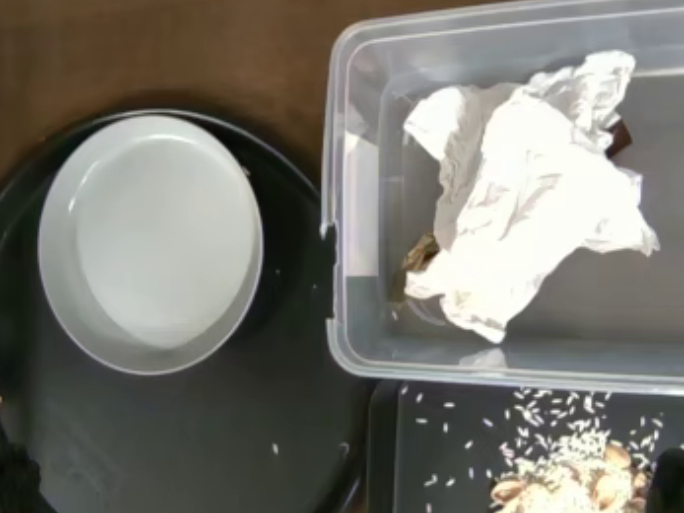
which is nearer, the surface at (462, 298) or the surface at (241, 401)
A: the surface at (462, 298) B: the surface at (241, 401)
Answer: A
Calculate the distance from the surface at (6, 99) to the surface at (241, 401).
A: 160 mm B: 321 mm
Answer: B
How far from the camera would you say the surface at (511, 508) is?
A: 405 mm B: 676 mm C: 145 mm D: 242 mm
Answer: A
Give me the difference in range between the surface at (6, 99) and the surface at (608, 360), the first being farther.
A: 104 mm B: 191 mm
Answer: B
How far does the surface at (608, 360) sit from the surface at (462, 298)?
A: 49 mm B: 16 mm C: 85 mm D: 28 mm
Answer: C
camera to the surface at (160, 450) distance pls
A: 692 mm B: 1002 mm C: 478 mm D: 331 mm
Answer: C
